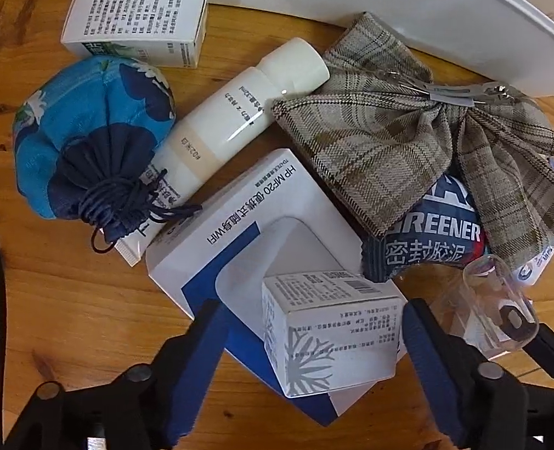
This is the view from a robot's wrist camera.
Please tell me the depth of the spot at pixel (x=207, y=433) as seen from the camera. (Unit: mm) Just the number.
208
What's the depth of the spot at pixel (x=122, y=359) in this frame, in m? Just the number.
0.177
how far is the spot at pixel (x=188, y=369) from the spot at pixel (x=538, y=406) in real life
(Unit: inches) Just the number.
3.5
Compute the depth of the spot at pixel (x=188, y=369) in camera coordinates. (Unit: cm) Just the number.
8.1
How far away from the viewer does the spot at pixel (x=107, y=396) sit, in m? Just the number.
0.065
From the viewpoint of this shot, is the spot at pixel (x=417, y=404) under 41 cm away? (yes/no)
yes
